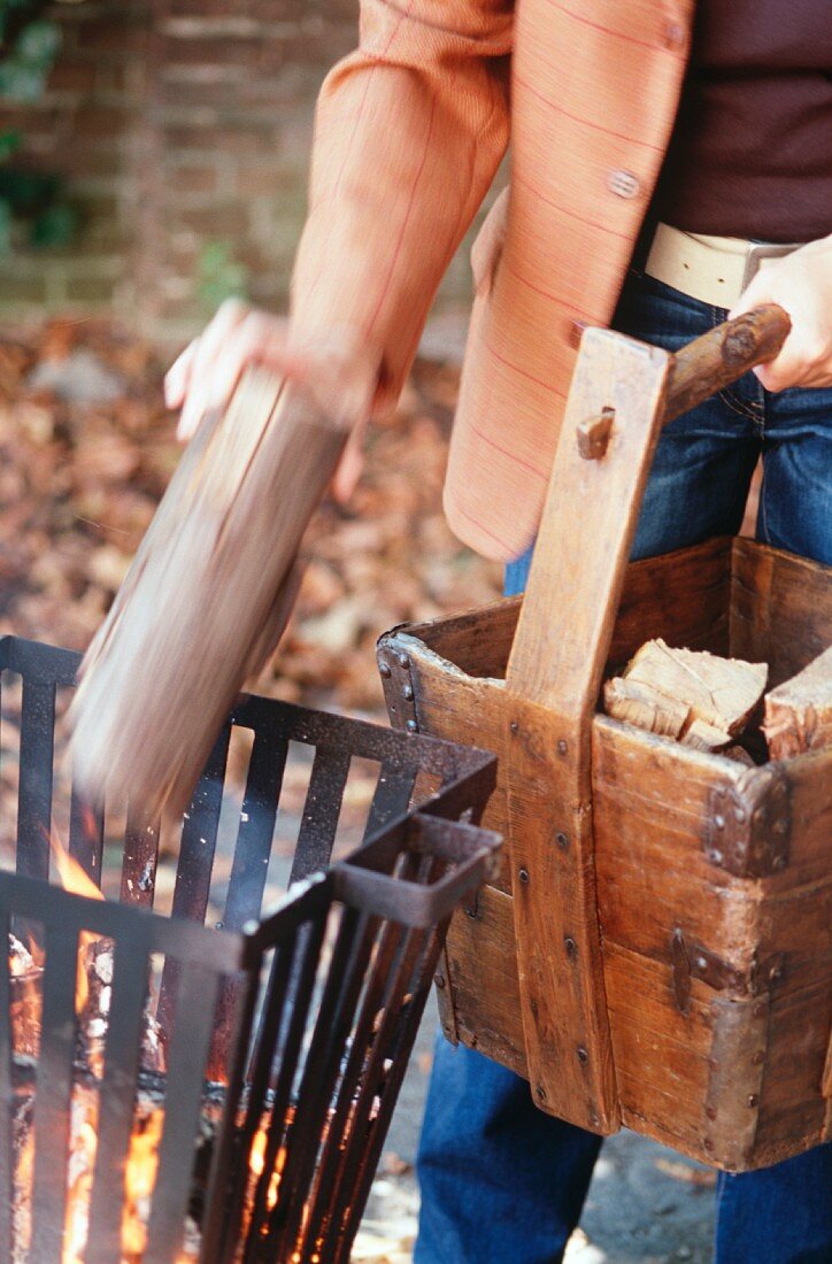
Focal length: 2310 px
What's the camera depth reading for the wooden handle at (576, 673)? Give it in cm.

129

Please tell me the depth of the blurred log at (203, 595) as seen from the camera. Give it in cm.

127

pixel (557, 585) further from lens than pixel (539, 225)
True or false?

False

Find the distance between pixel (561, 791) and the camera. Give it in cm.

132

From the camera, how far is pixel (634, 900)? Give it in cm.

133

